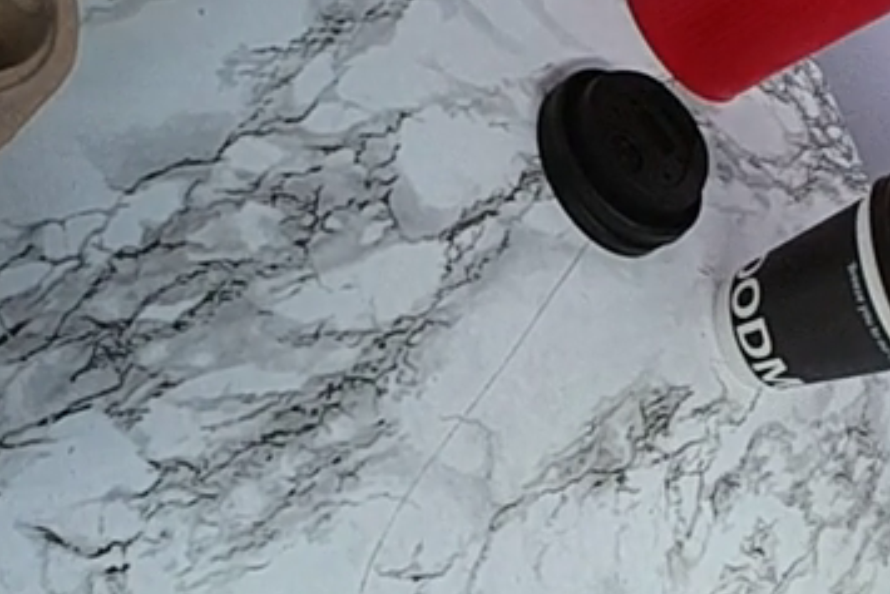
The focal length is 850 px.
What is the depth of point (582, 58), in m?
0.402
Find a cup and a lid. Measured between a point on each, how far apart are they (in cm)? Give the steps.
Cup: at (826, 307), depth: about 33.0 cm
Lid: at (625, 161), depth: about 35.0 cm
Offset across the image: about 10.9 cm
Depth offset = 35.0 - 33.0 = 2.0 cm
Straight-line distance = sqrt(offset across the image^2 + depth offset^2) = sqrt(10.9^2 + 2.0^2) = 11.1 cm
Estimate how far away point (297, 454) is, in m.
0.265
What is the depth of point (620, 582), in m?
0.313
